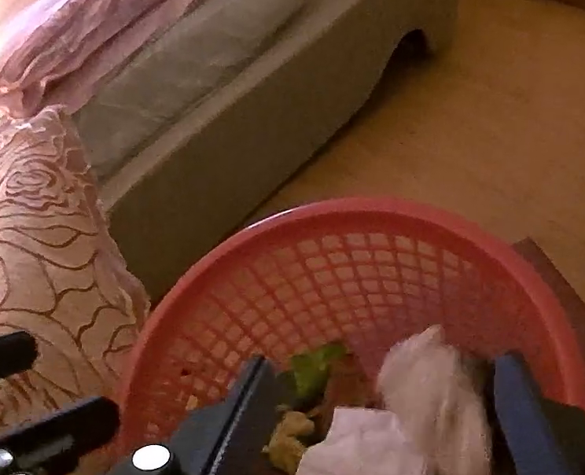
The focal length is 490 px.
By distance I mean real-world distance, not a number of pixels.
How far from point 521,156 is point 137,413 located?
0.917 m

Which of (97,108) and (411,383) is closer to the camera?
(411,383)

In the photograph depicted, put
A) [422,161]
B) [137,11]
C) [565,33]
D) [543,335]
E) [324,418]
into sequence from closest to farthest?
[543,335] → [324,418] → [137,11] → [422,161] → [565,33]

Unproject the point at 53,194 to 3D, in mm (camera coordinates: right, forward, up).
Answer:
(-169, 309, 30)

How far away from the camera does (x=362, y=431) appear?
0.727 feet

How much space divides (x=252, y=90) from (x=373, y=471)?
0.832 meters

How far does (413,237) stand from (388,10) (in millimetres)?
960

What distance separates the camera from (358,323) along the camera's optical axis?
27.8 cm

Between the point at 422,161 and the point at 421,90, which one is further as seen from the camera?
the point at 421,90

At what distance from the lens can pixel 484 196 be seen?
888mm

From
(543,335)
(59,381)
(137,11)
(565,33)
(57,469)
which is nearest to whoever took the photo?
(57,469)

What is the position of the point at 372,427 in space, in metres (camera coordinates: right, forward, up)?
(0.036, 0.221, -0.092)

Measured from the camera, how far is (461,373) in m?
0.221

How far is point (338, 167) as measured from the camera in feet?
3.492

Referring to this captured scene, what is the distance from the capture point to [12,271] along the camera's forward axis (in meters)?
0.244

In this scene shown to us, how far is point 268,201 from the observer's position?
107.4 centimetres

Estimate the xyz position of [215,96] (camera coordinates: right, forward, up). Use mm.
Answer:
(-160, 935, 279)

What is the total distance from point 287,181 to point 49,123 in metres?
0.758

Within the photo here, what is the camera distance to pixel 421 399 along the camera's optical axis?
21.8 cm

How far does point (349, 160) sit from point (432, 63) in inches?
15.38

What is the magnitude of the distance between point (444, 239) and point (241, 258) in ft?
0.340

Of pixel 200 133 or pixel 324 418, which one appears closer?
pixel 324 418

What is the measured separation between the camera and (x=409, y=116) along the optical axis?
108.6 cm
